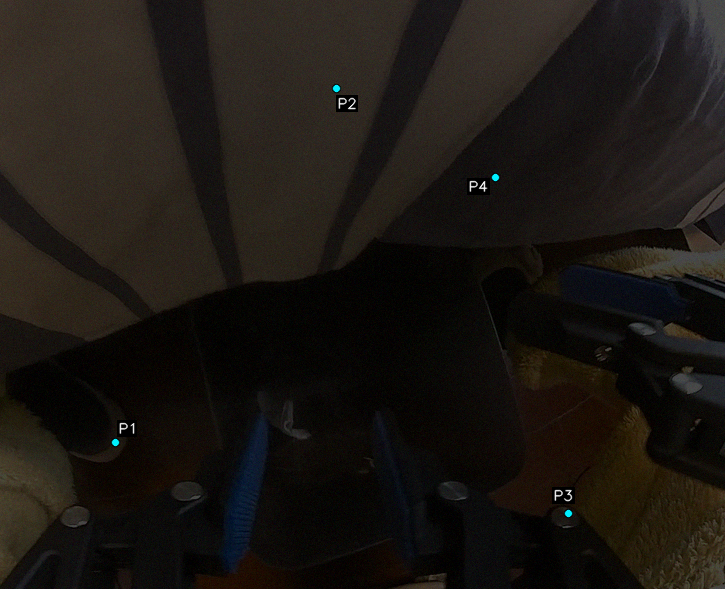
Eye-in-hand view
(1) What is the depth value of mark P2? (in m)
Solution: About 0.083 meters
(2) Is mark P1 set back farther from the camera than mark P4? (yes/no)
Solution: Yes
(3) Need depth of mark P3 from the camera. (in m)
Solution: About 0.064 meters
